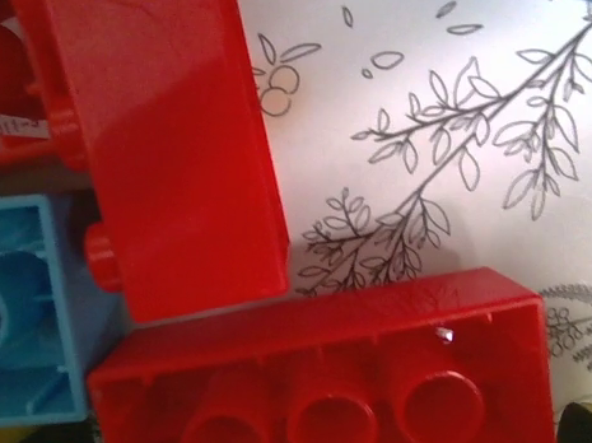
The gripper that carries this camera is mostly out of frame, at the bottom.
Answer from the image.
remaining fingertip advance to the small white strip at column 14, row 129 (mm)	15
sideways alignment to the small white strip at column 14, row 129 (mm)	53 left
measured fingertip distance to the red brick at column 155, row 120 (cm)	6.4
